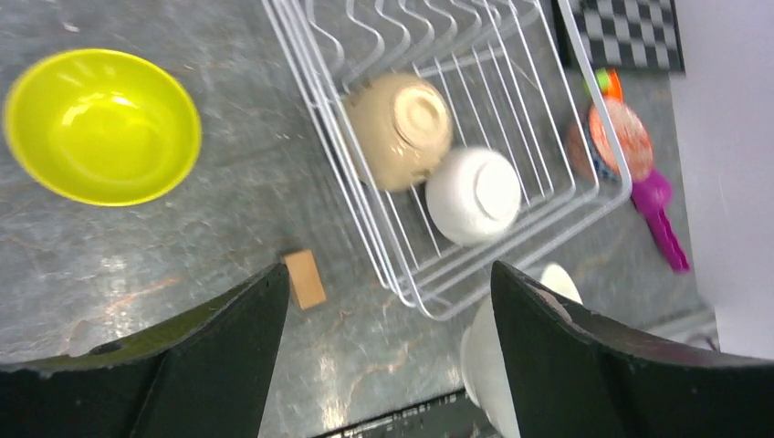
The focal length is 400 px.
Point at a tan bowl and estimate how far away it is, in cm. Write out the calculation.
Position in the image: (396, 109)
Edge pixels: (382, 76), (425, 178)
Size in the image = √((425 - 382)² + (178 - 76)²) = 111 px
Actual size ≈ 10.0 cm
Distance = focal length · actual size / size in the image = 400 · 10.0 / 111 = 36.0 cm
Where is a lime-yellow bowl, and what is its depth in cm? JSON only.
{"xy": [103, 125], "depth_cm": 30.8}
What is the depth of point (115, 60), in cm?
28.5
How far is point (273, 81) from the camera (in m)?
0.384
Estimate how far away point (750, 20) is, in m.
0.633
